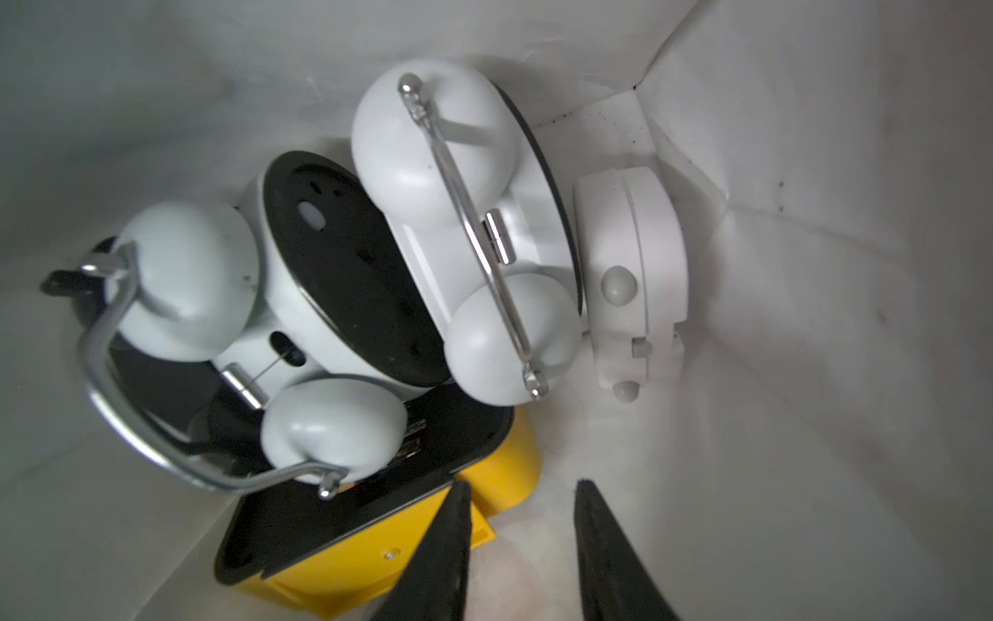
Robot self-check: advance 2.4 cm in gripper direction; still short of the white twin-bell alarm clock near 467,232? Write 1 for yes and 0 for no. 1
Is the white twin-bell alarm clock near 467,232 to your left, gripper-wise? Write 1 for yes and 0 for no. 1
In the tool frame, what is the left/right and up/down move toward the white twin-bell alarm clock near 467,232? 1.4 cm to the left / 6.0 cm up
